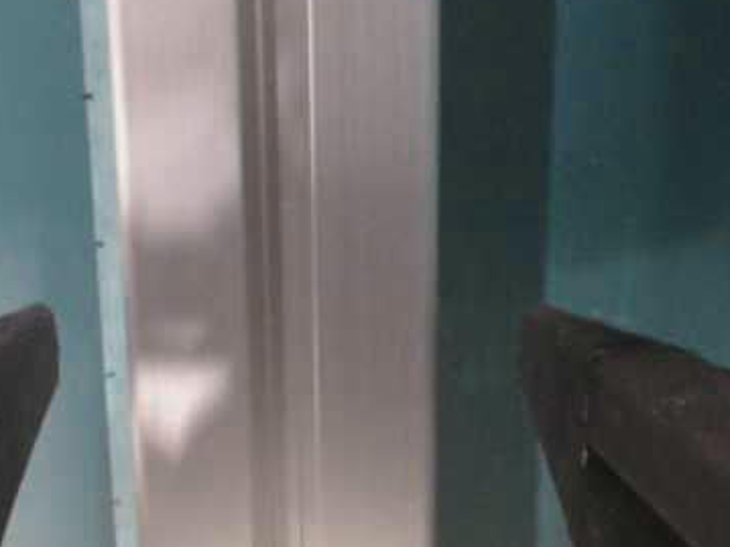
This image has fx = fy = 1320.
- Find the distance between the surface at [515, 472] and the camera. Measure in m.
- around 0.19 meters
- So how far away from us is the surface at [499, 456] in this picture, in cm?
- around 19 centimeters
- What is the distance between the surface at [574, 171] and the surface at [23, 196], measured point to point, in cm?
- around 7 centimeters
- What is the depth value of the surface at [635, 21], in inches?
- around 7 inches
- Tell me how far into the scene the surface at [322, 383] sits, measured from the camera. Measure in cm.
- around 12 centimeters
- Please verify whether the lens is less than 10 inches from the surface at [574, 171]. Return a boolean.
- true
